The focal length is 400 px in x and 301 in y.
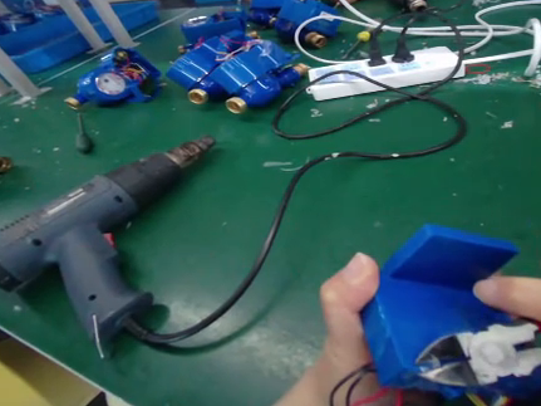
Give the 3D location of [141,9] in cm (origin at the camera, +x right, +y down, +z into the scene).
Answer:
(-46.1, -88.4, 122.3)

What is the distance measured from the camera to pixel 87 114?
0.772 m

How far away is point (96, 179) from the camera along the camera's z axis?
1.504ft

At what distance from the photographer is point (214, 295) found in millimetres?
392

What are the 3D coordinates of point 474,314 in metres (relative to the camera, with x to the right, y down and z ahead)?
(0.084, 0.057, 0.186)

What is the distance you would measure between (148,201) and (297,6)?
2.073ft

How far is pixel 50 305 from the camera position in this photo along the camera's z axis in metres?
0.443

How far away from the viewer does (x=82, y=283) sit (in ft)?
1.300

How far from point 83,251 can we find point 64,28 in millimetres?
1317

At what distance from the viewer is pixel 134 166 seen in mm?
479

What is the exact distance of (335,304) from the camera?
18.9 cm

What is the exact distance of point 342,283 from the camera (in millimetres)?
188

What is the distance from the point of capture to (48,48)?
1106mm

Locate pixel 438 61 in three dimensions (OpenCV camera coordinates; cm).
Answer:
(25.8, -28.2, 55.0)
